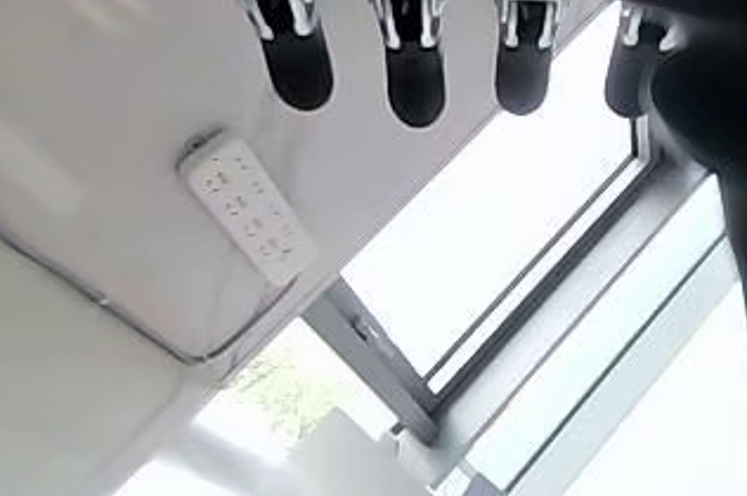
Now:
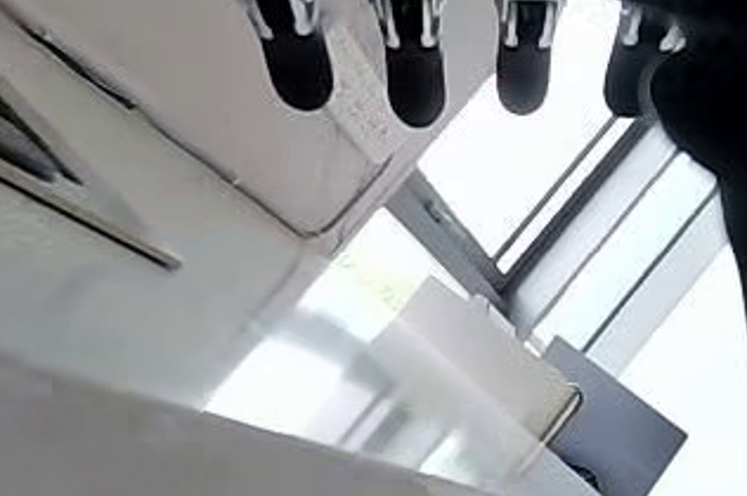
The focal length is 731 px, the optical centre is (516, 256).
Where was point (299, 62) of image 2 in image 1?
on the gripper
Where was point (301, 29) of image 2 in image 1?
on the gripper
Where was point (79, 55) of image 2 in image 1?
out of view
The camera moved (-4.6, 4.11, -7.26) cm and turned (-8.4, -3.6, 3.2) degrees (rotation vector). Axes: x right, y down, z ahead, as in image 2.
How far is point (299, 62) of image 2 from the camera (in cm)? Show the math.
In image 1: it moves with the camera, so can't triangulate
Depth ≈ 16.4 cm
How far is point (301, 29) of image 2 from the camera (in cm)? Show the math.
In image 1: it moves with the camera, so can't triangulate
Depth ≈ 15.5 cm
